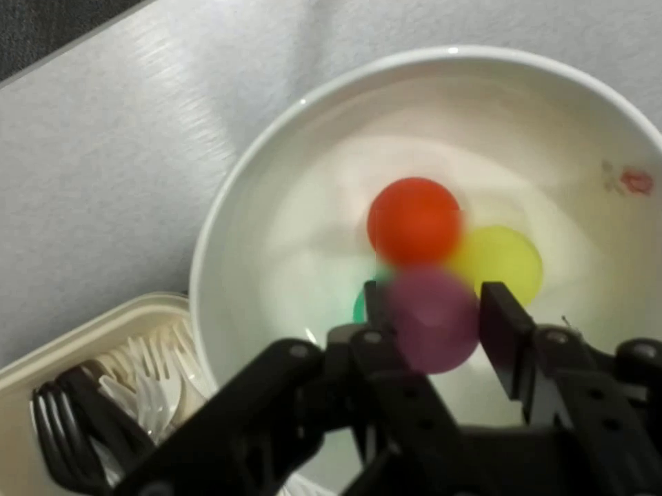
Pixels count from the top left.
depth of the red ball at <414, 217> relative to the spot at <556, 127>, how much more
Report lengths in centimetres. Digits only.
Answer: 3.5
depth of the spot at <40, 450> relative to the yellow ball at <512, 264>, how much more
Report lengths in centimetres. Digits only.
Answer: 5.0
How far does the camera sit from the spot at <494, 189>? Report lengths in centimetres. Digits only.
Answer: 22.5
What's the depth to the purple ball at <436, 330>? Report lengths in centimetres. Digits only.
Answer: 17.2
